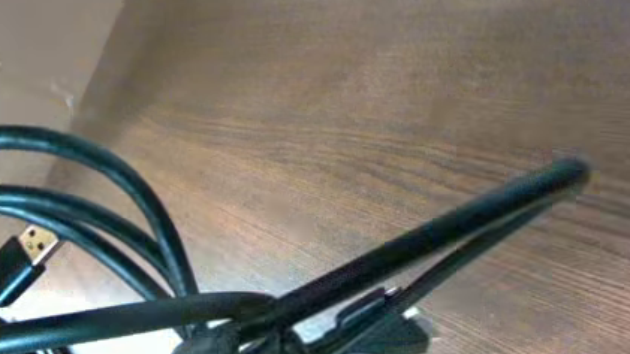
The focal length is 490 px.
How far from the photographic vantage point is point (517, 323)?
0.268 metres

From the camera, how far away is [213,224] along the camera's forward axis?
1.571 ft

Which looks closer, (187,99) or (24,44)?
(187,99)

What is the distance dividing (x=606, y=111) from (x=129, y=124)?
0.611m

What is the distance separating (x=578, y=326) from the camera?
0.250 meters

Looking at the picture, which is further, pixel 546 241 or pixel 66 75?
pixel 66 75

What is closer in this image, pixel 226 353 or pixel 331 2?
pixel 226 353

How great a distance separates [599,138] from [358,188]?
155 mm

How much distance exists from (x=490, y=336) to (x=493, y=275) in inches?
1.31

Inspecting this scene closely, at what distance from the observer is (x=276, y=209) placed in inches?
16.70

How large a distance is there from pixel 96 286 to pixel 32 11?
53.5 cm

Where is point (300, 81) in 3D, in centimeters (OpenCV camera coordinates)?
(-1.6, -9.1, 46.5)

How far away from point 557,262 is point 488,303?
0.138 feet

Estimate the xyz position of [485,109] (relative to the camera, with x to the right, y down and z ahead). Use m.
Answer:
(0.108, -0.043, 0.325)

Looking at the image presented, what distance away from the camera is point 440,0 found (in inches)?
15.09

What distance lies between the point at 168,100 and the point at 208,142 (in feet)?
0.494

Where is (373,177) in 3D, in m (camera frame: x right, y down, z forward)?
(0.042, 0.000, 0.366)

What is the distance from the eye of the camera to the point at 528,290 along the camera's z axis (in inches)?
10.63

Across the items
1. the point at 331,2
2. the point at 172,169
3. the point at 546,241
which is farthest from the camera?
the point at 172,169

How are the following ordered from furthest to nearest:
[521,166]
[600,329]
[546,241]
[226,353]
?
[521,166]
[546,241]
[600,329]
[226,353]

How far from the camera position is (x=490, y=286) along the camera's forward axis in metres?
0.284

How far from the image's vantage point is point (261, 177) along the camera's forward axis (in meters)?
0.453

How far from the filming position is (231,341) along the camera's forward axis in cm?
8.5
